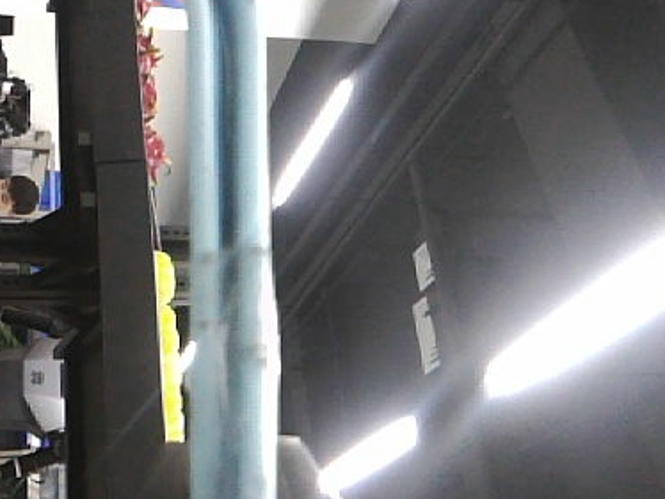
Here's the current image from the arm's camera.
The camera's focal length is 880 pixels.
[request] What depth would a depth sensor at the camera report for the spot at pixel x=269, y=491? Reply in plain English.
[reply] It's roughly 9.6 cm from the lens.
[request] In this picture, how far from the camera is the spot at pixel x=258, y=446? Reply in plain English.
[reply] Maybe 9.1 cm.
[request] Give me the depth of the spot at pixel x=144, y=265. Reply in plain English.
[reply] It's 162.0 cm away.
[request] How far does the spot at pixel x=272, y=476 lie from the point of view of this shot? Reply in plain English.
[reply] I'd estimate 9.7 cm.
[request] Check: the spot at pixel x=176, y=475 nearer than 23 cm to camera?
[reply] Yes
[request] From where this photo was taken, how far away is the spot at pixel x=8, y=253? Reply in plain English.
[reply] It's about 194.7 cm away.
